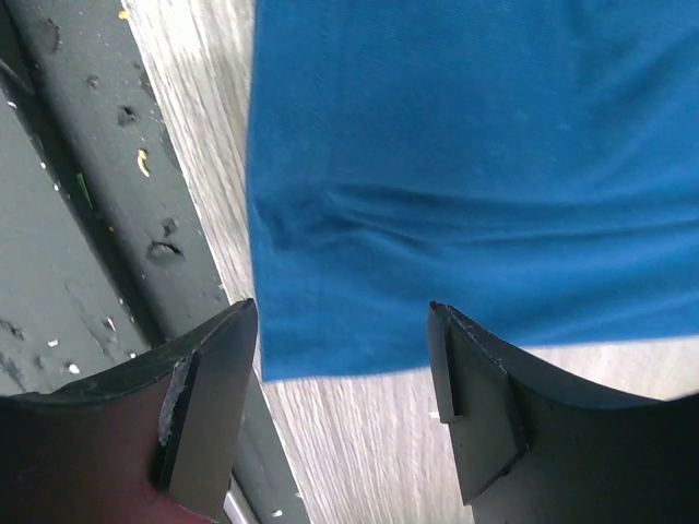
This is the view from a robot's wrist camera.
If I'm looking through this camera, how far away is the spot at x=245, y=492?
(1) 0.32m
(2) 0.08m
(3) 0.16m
(1)
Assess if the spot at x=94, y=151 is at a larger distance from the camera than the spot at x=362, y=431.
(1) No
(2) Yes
(1)
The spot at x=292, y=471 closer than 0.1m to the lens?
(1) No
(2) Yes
(1)
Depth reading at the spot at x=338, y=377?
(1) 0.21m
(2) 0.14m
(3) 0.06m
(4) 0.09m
(1)
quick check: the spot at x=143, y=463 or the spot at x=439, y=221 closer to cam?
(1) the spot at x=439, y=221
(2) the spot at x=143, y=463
(2)
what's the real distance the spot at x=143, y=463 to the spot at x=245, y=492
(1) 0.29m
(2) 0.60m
(1)
